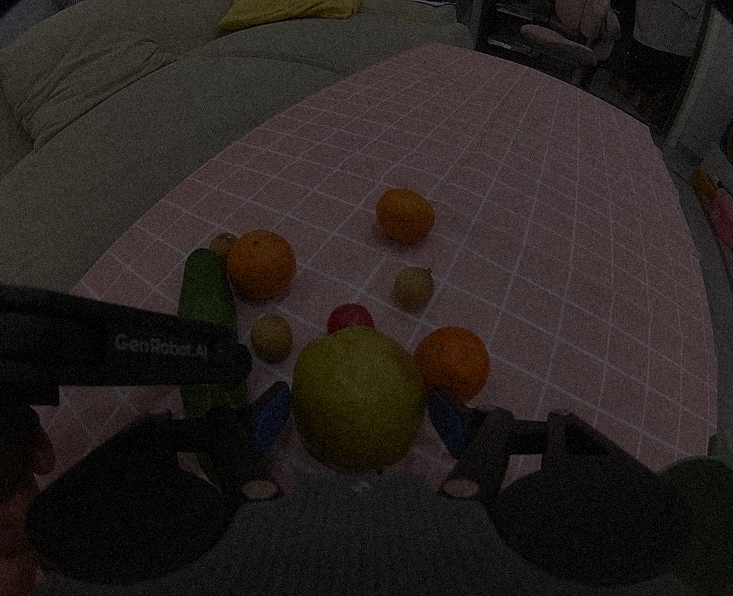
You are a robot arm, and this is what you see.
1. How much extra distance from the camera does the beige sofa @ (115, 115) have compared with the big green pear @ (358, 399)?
approx. 30.7 centimeters
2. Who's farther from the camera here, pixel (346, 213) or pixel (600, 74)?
pixel (600, 74)
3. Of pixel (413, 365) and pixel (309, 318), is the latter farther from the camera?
yes
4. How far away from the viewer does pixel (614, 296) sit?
approx. 24.0 centimeters
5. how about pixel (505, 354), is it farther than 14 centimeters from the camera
yes
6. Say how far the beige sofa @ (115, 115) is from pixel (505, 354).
approx. 70.3 centimeters
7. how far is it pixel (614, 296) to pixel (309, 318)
approx. 25.4 centimeters
